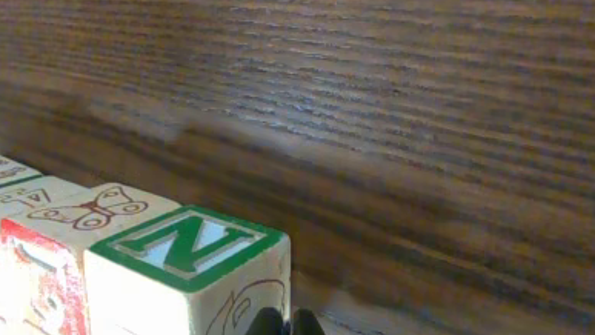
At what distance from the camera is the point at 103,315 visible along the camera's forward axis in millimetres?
98

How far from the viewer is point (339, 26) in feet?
0.291

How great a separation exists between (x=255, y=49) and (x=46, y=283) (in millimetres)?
67

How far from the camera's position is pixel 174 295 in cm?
8.6

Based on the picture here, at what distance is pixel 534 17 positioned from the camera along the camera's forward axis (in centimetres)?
7.2

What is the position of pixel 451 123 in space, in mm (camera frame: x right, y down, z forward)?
(25, -7, 83)

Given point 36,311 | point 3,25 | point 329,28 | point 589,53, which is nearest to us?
point 589,53

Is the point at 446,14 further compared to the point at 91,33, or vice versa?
the point at 91,33

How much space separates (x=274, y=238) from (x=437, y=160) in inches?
1.46

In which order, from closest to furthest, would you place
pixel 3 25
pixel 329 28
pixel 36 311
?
pixel 329 28 < pixel 36 311 < pixel 3 25

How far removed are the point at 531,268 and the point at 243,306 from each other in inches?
1.99

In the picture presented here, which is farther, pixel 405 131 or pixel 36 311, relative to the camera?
pixel 36 311

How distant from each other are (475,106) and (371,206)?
0.026m

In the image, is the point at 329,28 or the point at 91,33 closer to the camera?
the point at 329,28

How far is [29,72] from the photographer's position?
14.7 centimetres

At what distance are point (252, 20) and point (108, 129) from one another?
56 millimetres

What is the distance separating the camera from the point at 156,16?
0.370 feet

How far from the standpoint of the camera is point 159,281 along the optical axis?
88 millimetres

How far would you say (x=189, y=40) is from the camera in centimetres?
10.9

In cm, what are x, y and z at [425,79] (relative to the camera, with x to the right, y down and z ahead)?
(2.1, -1.5, 8.3)

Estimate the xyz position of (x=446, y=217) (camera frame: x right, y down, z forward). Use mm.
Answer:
(25, 8, 86)

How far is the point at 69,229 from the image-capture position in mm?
107

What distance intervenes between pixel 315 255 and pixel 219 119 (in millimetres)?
36
